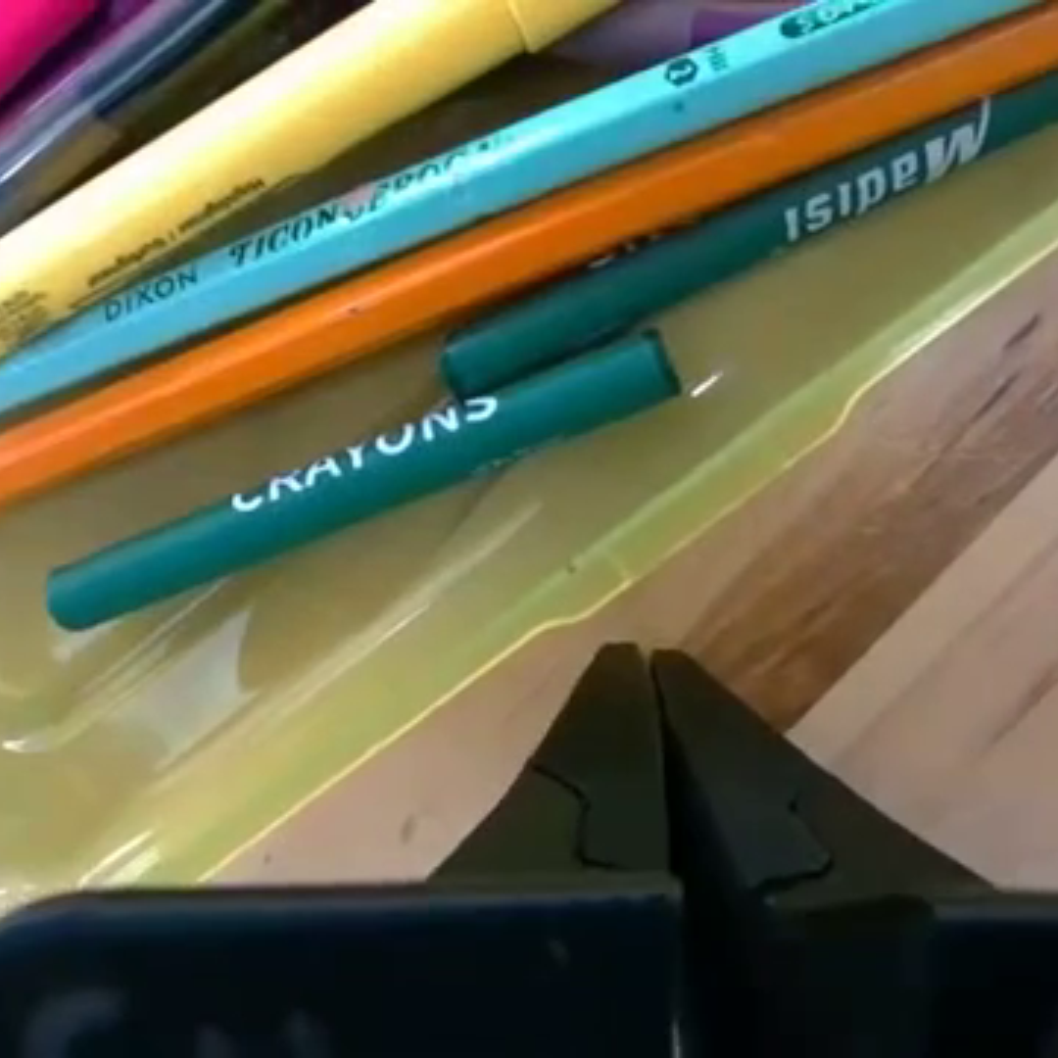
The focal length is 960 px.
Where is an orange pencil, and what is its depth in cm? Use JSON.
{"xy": [645, 195], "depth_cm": 9.8}
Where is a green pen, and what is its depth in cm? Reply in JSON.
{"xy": [612, 383], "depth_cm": 9.9}
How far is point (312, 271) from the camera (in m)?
0.100
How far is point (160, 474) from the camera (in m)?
0.117
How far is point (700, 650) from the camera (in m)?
0.110
